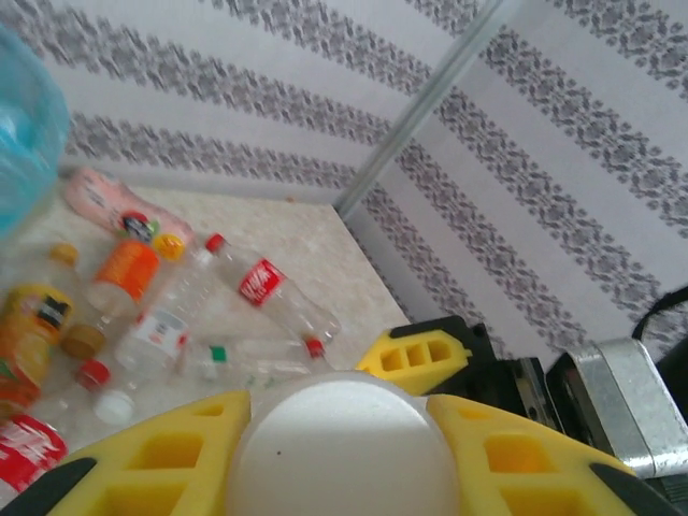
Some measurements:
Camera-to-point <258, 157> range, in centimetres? 80.2
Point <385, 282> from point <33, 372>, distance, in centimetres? 73.5
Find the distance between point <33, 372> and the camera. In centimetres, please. 37.5
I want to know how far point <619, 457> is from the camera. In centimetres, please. 12.9
